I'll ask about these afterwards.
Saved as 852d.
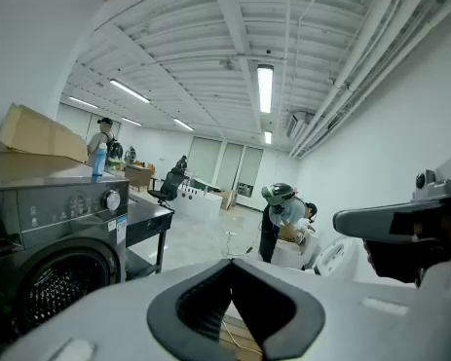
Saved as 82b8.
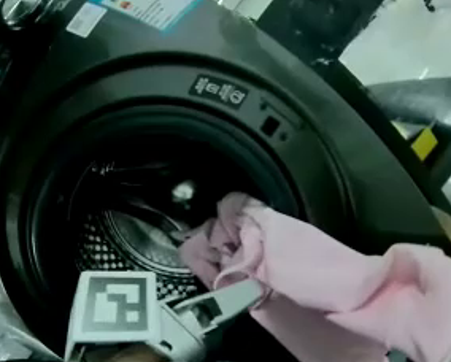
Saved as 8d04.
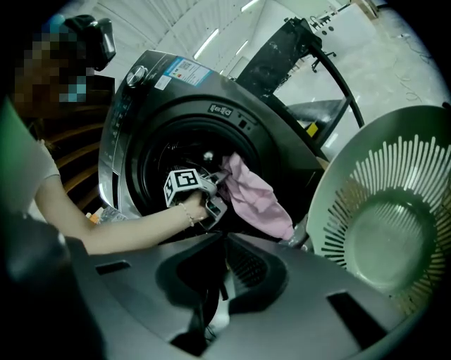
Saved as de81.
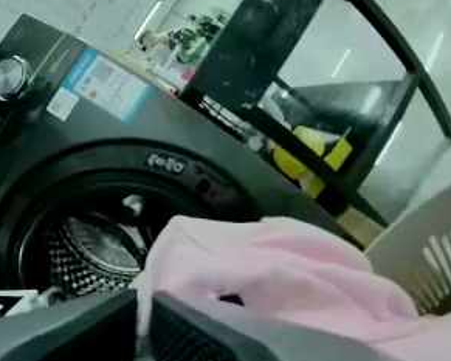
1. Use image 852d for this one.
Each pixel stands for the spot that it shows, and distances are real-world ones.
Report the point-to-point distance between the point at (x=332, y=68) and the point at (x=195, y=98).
roughly 3.04 m
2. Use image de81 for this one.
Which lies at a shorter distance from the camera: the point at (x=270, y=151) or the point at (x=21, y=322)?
Closer: the point at (x=21, y=322)
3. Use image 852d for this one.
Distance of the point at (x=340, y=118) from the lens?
The camera is 2.00 m from the point at (x=340, y=118).
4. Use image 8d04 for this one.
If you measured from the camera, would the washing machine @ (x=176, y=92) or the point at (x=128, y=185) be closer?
Going with the washing machine @ (x=176, y=92).
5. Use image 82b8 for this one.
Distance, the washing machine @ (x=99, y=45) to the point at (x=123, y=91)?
I get 0.06 m.
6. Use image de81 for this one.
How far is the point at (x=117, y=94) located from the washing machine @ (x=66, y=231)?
0.64 m or so.
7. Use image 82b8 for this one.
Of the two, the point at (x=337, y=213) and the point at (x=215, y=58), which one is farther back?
The point at (x=337, y=213) sits farther back.
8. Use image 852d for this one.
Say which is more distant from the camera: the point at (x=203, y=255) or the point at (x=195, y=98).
The point at (x=195, y=98) is the farther one.
